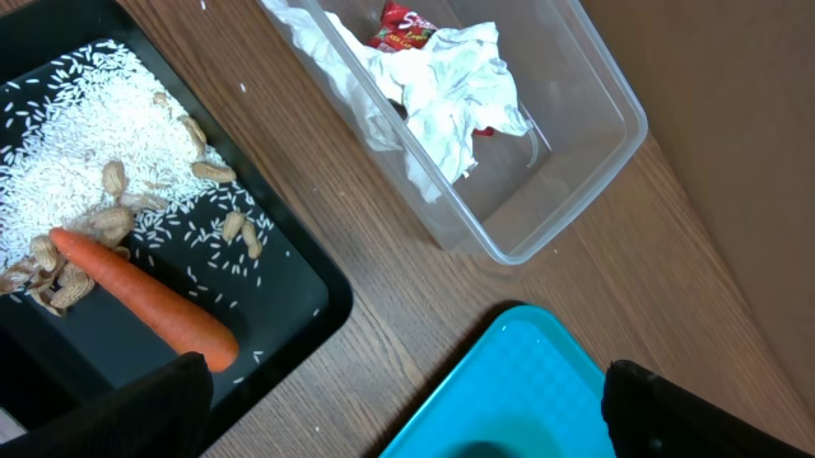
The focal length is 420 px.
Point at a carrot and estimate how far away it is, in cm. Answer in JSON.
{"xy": [180, 322], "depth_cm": 26.3}
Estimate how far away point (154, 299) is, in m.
0.262
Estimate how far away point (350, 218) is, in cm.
34.0
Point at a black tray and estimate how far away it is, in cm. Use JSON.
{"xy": [78, 355], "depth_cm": 26.4}
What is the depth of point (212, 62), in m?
0.312
